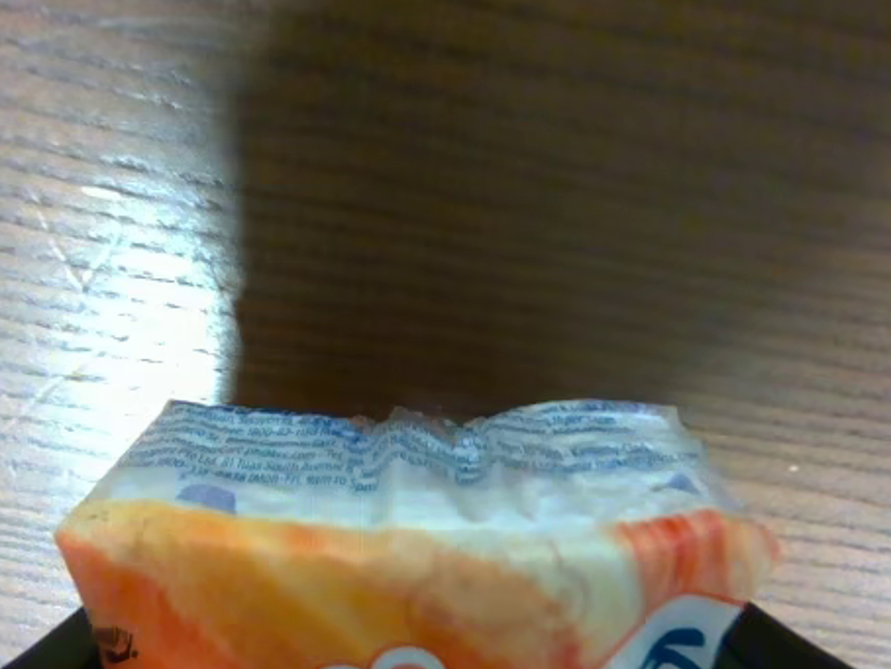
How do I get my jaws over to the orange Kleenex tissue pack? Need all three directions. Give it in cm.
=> 1.3 right, 2.5 up and 2.1 back
